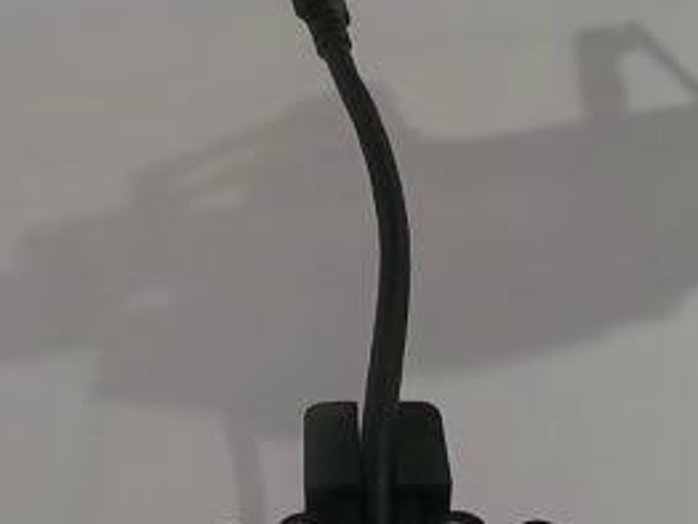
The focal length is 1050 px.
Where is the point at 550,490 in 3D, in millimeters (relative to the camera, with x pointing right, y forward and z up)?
(49, 253, -56)

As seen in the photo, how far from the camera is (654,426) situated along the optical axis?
257 millimetres

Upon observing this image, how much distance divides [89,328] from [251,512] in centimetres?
8.4

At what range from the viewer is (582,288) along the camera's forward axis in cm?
28.5

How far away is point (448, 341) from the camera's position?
0.28 meters

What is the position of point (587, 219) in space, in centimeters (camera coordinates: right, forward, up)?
(6.7, 29.8, 1.1)

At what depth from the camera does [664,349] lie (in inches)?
10.61

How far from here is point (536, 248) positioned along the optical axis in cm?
29.6

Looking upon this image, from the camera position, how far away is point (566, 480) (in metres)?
0.25

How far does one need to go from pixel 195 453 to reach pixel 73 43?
0.619 feet

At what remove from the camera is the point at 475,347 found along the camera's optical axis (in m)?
0.28

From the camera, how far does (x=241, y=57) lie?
381mm

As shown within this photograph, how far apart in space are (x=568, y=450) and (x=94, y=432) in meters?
0.13

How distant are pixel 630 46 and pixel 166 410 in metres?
0.18

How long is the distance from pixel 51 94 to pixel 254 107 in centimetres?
8.1

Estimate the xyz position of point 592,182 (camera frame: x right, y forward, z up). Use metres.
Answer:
(0.070, 0.306, 0.022)

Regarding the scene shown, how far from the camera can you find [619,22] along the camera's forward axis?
34.4 centimetres

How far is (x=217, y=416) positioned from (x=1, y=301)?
0.09m
